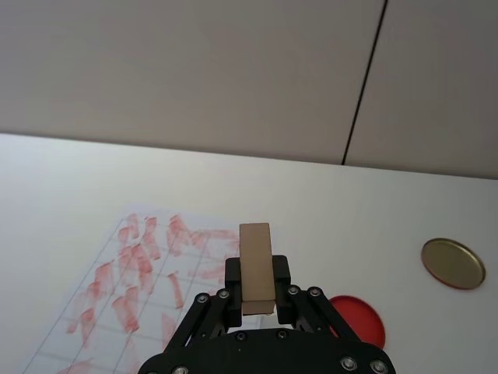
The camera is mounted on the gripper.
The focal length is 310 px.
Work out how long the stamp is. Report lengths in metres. around 0.048 metres
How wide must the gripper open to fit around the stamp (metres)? around 0.017 metres
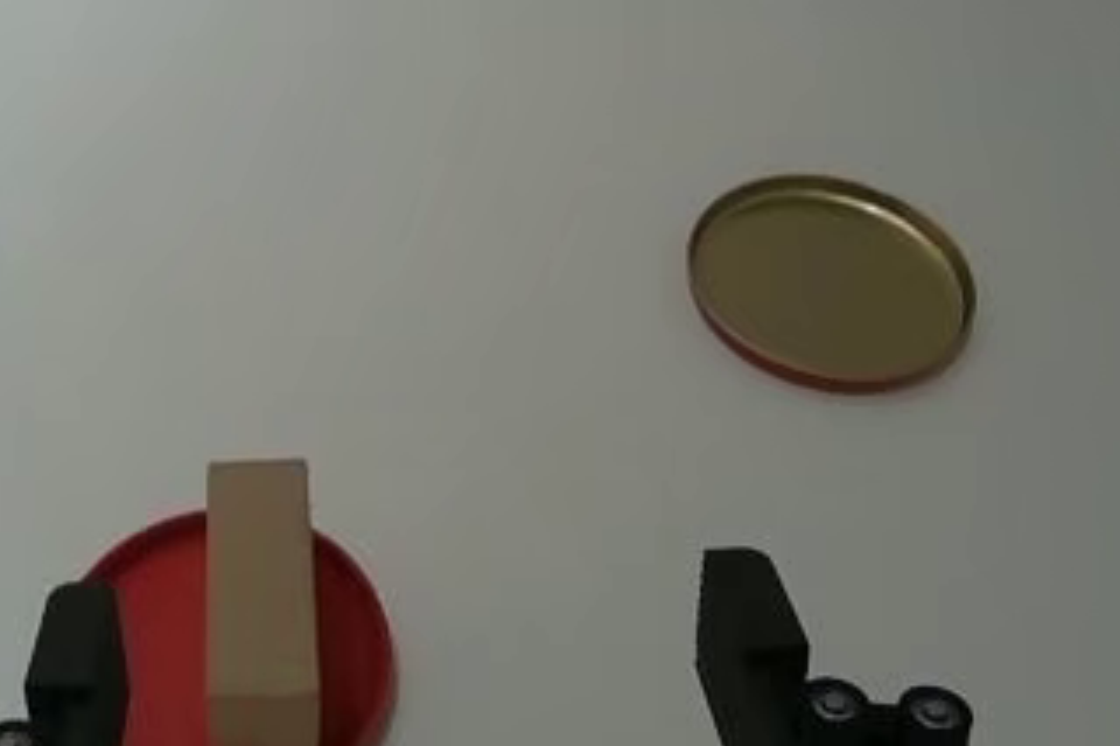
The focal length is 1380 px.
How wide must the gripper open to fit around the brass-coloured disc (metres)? around 0.068 metres
